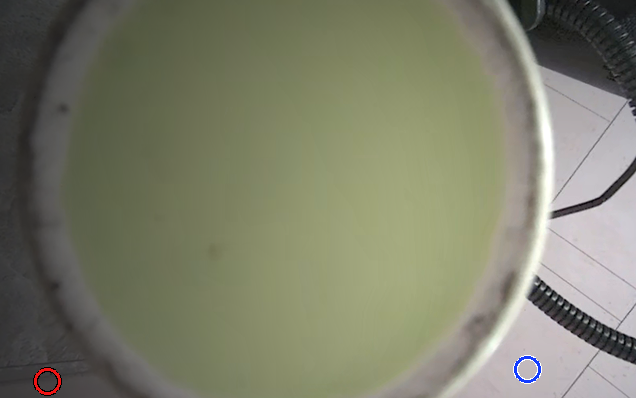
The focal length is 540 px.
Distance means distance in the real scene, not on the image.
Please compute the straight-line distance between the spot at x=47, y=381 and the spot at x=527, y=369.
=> 0.579 m
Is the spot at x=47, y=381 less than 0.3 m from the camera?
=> no
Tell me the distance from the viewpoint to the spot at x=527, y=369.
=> 0.681 m
